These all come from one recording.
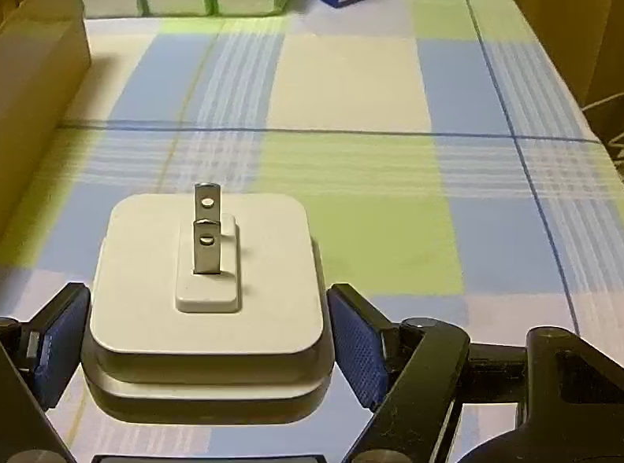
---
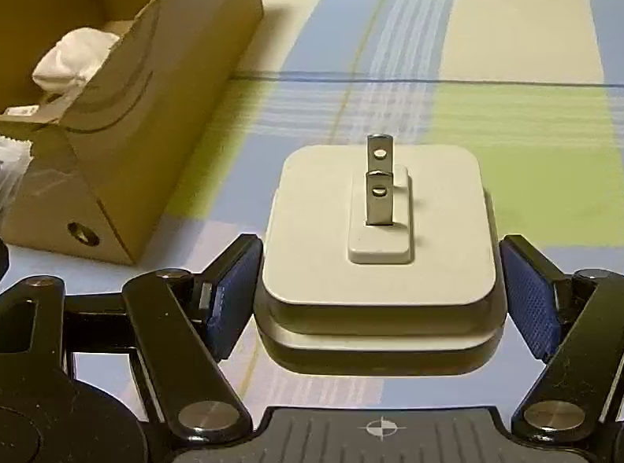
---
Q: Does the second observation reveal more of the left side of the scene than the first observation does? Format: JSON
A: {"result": "yes"}
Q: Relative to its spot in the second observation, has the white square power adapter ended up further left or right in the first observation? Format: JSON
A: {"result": "left"}
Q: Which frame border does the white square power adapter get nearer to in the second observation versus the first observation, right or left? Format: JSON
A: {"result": "right"}
